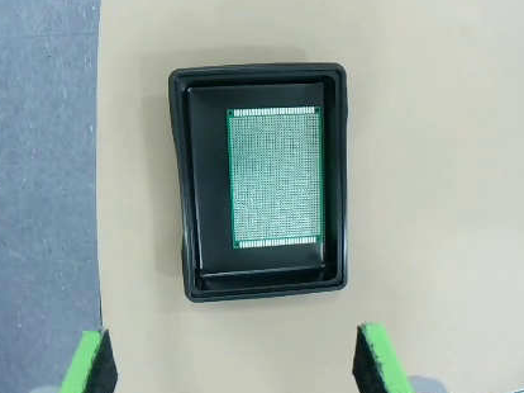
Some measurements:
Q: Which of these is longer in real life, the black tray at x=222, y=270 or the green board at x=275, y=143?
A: The black tray
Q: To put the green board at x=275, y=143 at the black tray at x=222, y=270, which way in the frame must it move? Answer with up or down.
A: Down
